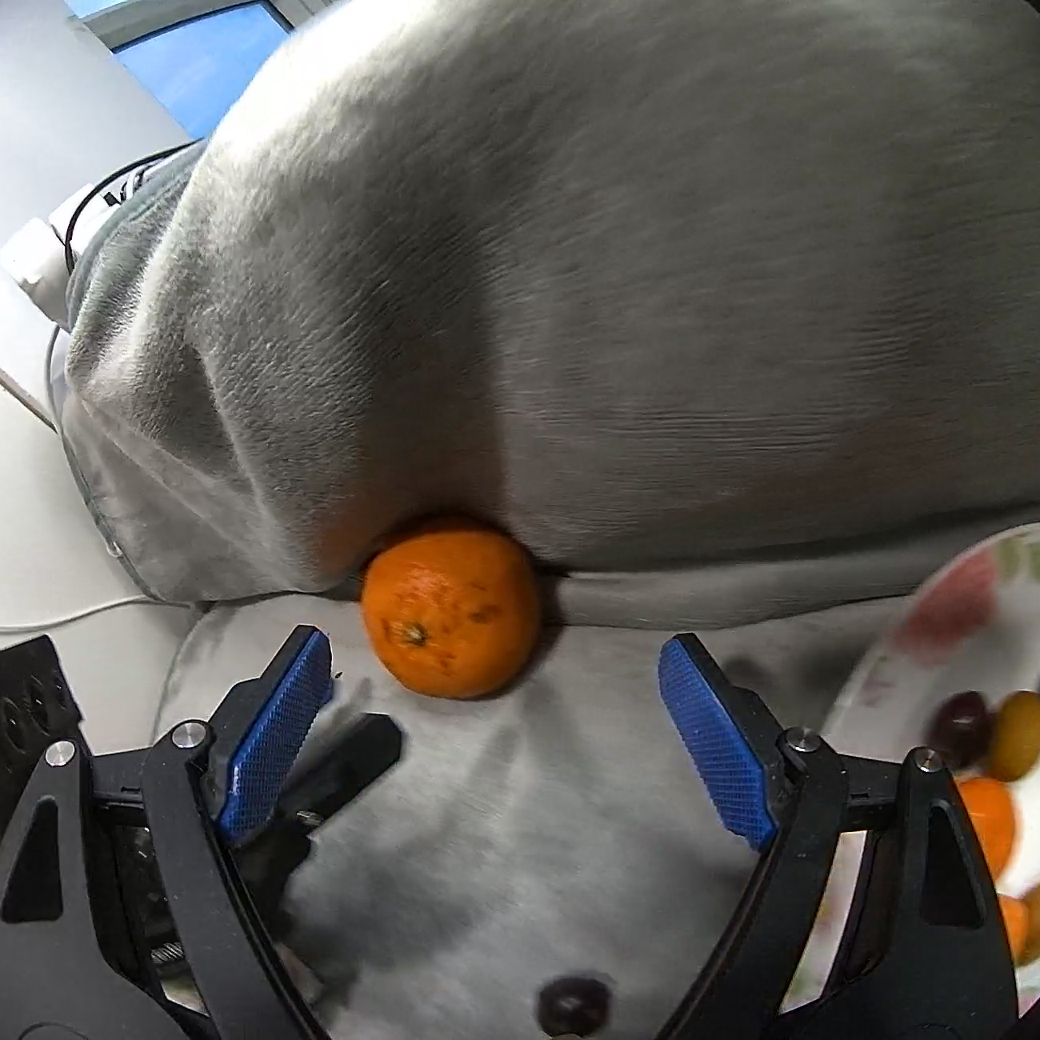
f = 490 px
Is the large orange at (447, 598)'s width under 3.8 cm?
No
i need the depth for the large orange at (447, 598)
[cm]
17.0
